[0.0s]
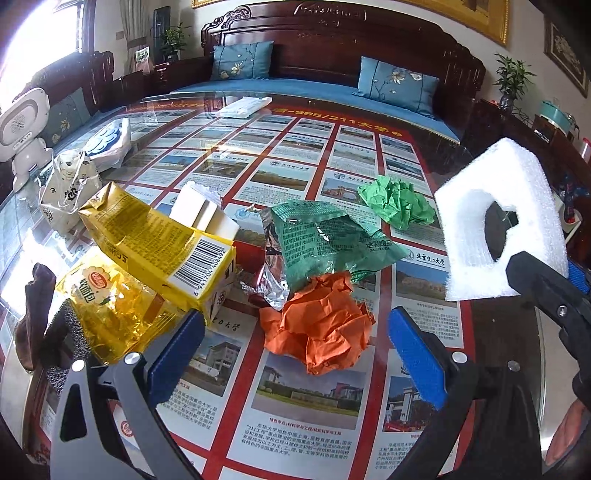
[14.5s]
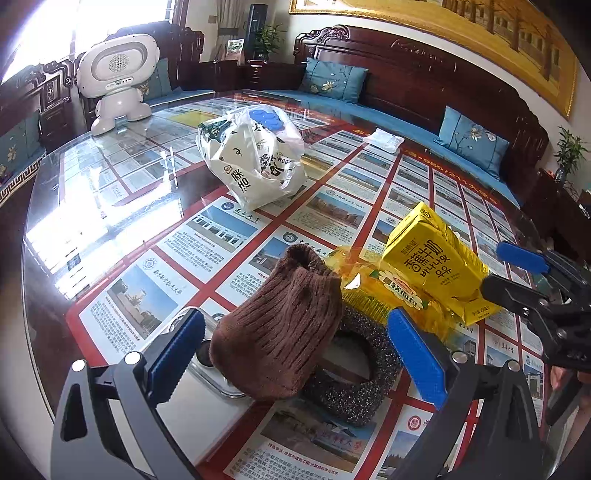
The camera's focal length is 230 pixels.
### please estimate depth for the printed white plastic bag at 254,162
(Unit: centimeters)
Its depth is about 23.2 centimeters.

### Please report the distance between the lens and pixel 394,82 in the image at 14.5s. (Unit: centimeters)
Pixel 394,82 in the image at 14.5s sits about 121.2 centimeters away.

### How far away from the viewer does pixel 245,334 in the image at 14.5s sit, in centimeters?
That's 11.6 centimeters.

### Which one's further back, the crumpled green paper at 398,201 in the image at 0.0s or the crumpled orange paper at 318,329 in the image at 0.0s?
I think the crumpled green paper.

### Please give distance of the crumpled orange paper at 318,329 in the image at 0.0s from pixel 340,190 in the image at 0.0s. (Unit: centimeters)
Somewhere around 18.2 centimeters.

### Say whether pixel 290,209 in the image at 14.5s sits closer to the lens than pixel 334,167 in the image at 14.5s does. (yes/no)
Yes

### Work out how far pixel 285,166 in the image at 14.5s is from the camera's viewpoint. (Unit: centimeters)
It's roughly 23.7 centimeters from the lens.

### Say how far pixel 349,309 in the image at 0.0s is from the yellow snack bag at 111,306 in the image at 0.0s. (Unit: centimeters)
~15.3 centimeters

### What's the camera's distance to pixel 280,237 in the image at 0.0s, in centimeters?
Roughly 11.5 centimeters from the viewpoint.

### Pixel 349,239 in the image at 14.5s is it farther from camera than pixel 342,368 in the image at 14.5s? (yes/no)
Yes

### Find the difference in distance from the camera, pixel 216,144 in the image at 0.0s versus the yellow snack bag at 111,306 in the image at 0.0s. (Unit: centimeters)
Just about 20.5 centimeters.

